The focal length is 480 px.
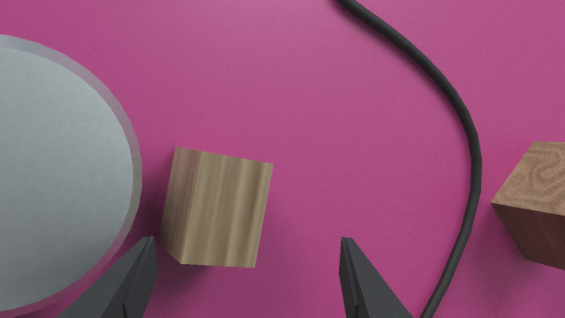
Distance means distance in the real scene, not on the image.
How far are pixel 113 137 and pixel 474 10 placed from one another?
0.225 meters

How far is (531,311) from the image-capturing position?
1.091ft

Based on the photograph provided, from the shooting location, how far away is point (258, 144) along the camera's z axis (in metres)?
0.218

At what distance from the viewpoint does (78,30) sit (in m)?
0.177

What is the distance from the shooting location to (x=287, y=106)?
0.224 meters

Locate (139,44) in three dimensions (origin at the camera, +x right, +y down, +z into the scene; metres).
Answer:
(-0.056, -0.045, 0.189)

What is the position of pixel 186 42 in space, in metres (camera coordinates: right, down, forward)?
(-0.040, -0.048, 0.198)

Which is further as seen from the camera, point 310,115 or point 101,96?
point 310,115

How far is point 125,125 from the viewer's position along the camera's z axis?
0.512 feet

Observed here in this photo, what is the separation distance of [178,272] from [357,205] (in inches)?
3.85

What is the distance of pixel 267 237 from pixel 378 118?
86 mm

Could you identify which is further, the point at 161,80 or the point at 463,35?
the point at 463,35

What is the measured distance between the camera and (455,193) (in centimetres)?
28.5

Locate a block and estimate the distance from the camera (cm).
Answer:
(214, 208), 17.6 cm

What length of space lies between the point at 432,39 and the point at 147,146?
167mm

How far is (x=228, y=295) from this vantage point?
0.216 meters

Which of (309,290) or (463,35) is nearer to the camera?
(309,290)

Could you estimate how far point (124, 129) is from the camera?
0.509 ft
